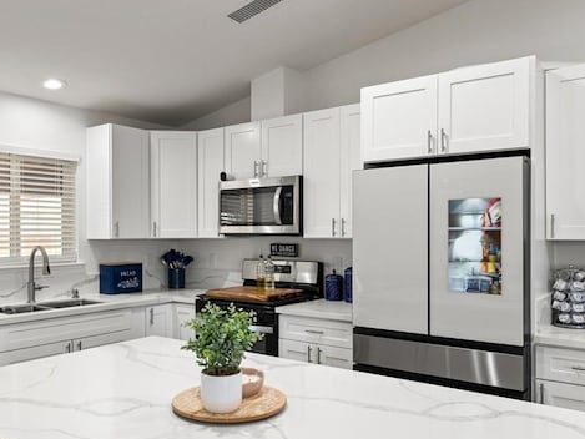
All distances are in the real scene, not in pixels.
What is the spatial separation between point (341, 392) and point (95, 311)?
7.96 feet

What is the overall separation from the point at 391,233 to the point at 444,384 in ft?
2.76

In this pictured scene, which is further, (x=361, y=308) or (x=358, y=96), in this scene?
(x=358, y=96)

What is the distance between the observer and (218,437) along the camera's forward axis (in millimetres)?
1343

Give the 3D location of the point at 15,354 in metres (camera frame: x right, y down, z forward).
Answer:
(-1.67, 0.82, 3.11)

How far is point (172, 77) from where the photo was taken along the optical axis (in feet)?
13.2

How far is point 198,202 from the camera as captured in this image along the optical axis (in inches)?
174

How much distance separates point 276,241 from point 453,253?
72.9 inches

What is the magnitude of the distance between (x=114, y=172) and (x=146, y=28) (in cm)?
130

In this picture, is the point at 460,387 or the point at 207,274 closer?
the point at 460,387

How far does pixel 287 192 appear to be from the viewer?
3.84 meters

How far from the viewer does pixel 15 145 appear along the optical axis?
3.80 meters

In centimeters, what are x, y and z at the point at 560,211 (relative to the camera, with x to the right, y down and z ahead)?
(143, -4, 294)

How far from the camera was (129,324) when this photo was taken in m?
3.87

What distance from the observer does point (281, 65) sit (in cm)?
407

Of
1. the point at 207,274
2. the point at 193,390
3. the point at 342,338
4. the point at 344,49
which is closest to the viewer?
the point at 193,390

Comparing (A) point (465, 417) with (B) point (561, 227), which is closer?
(A) point (465, 417)

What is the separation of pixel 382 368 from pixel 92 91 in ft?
9.45

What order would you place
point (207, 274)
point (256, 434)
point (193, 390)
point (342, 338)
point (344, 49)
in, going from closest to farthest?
1. point (256, 434)
2. point (193, 390)
3. point (342, 338)
4. point (344, 49)
5. point (207, 274)

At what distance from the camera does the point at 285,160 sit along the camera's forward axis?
3929 millimetres

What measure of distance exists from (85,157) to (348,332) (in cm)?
257

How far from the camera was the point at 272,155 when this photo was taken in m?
3.99

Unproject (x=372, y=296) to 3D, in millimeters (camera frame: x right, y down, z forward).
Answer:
(449, 435, 3042)
